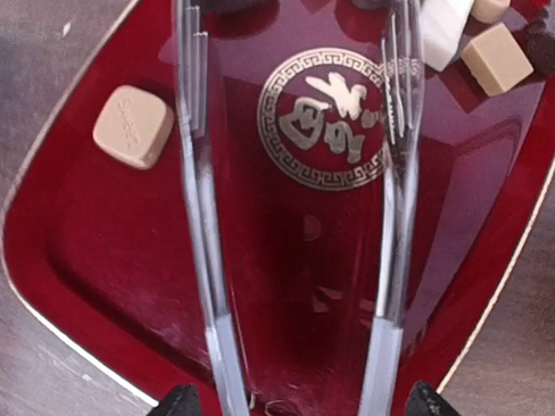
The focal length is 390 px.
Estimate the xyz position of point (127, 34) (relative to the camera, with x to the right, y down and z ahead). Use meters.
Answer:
(-0.057, -0.065, 0.128)

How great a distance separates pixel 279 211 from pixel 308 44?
2.59 inches

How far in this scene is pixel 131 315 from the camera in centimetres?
13.6

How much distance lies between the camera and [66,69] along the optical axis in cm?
14.4

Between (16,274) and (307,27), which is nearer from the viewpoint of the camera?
(16,274)

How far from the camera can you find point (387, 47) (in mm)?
138

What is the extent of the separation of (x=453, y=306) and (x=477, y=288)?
12 mm

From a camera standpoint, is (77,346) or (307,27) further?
(307,27)

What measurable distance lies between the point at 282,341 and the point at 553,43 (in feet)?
0.52

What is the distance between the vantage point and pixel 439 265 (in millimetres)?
136

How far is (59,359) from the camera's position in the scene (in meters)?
0.14

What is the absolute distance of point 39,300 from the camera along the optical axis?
0.12 metres

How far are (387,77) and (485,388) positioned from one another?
135 millimetres

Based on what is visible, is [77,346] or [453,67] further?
[453,67]

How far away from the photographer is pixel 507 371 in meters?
0.13

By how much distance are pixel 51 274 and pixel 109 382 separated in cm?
4.9

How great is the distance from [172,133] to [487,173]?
0.12 meters

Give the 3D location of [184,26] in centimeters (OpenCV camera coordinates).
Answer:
(-3.4, -6.5, 12.6)

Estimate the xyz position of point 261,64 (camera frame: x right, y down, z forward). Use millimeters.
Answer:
(-7, -55, 140)

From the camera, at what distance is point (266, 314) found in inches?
5.34

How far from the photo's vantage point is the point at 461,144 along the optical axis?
13.8 centimetres
